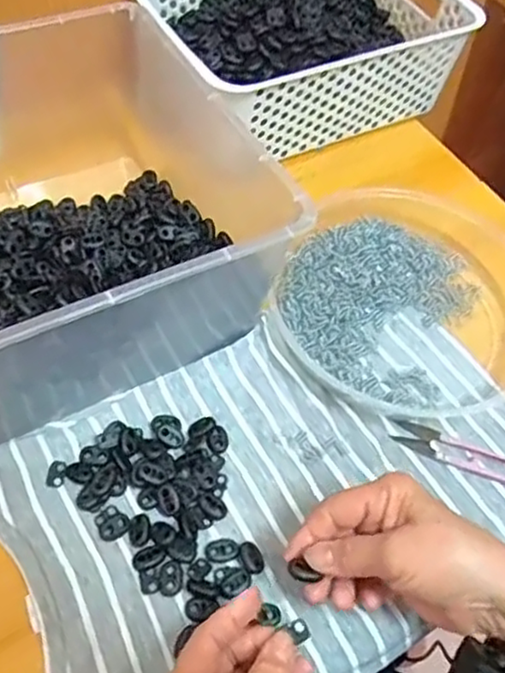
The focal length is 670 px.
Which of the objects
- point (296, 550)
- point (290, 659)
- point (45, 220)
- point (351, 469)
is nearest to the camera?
point (290, 659)

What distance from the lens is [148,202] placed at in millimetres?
603

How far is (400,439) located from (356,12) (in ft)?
1.692

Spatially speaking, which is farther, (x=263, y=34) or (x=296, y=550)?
(x=263, y=34)

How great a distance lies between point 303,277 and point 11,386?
0.254 m

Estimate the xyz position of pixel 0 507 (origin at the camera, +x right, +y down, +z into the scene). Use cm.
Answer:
(-17.1, 11.6, 45.5)

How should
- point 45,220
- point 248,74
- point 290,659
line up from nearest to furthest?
point 290,659 → point 45,220 → point 248,74

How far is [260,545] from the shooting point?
0.457 metres

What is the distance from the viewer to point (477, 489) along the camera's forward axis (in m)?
0.498

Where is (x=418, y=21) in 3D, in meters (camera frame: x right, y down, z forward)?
(0.185, -0.352, 0.752)

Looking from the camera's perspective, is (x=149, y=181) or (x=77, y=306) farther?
(x=149, y=181)

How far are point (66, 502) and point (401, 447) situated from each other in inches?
9.72

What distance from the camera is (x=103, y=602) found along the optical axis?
430 mm

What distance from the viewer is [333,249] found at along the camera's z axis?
0.598 m

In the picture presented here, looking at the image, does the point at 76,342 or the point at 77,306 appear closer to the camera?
the point at 77,306

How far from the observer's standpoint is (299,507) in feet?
1.566

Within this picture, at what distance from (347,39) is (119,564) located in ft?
1.855

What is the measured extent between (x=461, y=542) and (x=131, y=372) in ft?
0.886

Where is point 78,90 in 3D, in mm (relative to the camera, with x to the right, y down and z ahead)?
(-191, -270, 728)

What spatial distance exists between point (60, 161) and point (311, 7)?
1.058ft

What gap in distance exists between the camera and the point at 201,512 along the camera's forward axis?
463 millimetres

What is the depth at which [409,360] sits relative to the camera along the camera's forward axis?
55.6cm

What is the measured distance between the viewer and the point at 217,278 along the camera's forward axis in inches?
22.54
